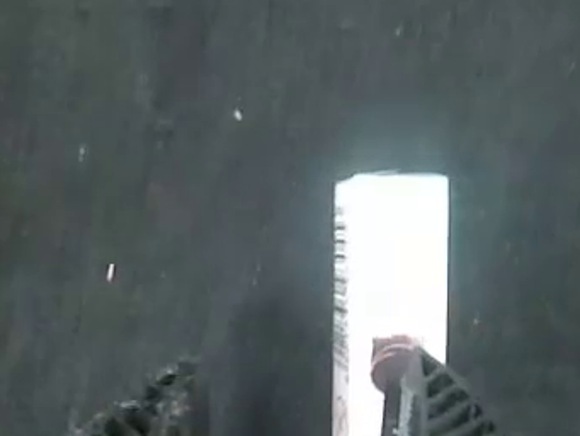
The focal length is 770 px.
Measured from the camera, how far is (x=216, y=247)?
5.34 inches

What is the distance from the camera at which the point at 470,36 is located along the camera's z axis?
0.14 m

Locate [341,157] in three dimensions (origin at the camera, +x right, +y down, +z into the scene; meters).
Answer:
(0.009, -0.011, 0.137)

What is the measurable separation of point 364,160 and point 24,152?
59mm

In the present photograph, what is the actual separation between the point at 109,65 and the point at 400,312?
65mm

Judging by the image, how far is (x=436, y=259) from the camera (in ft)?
0.41

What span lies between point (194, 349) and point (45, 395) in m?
0.03

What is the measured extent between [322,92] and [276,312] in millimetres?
39

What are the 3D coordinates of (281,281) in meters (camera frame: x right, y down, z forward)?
(-0.002, 0.011, 0.136)

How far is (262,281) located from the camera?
0.447 ft

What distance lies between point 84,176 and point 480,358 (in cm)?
7.7

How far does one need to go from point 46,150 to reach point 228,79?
0.111 feet

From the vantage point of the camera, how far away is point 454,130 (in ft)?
0.45

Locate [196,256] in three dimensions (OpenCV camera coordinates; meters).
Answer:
(-0.016, 0.007, 0.135)

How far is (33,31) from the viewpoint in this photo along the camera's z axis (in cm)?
13.4

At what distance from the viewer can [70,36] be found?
0.13 m

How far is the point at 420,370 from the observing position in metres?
0.12

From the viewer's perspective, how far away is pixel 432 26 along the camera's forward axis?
0.14 meters
